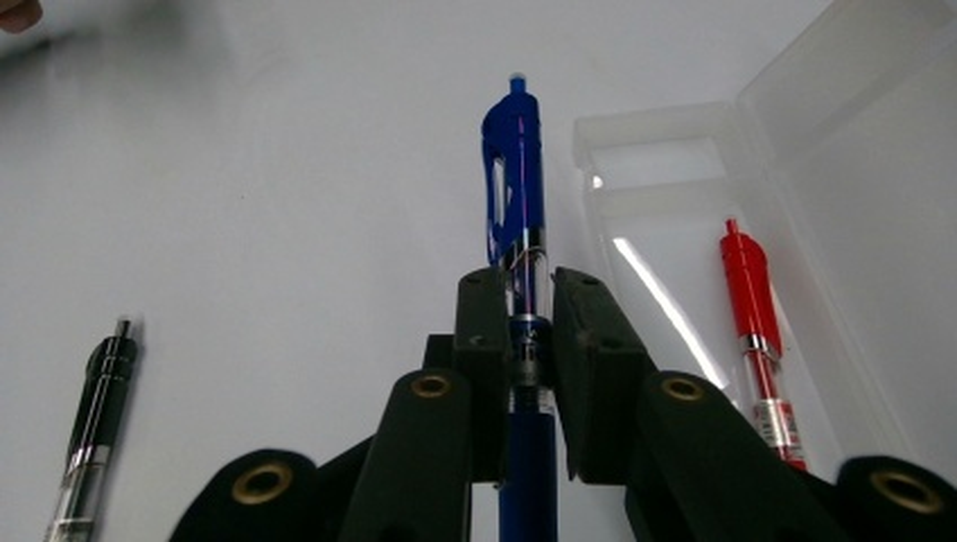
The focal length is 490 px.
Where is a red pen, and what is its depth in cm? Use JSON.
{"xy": [743, 254], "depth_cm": 19.2}
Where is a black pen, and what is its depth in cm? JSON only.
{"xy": [113, 355], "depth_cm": 19.4}
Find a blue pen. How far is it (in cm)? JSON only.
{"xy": [508, 125], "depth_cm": 11.4}
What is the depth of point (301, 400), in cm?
18.9
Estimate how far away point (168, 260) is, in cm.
22.6
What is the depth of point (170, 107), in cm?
27.7
